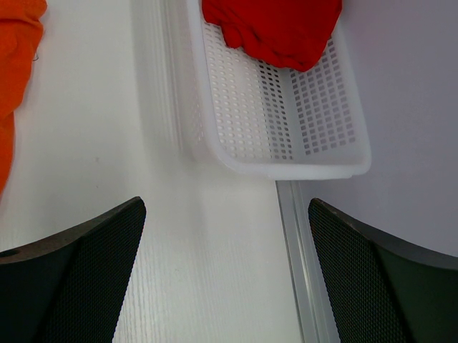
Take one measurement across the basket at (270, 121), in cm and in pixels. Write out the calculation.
Actual span ≈ 25.5 cm
Edges: (174, 90), (356, 90)
Apparent span = 356 − 174 = 182 px
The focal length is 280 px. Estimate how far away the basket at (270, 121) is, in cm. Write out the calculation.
Depth = focal length × actual span ÷ apparent span = 280 × 25.5 ÷ 182 = 39.2 cm
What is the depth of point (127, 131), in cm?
30.9
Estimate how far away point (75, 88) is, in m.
0.291
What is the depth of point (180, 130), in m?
0.344
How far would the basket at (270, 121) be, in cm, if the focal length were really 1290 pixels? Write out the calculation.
Depth = focal length × actual span ÷ apparent span = 1290 × 25.5 ÷ 182 = 180.7 cm
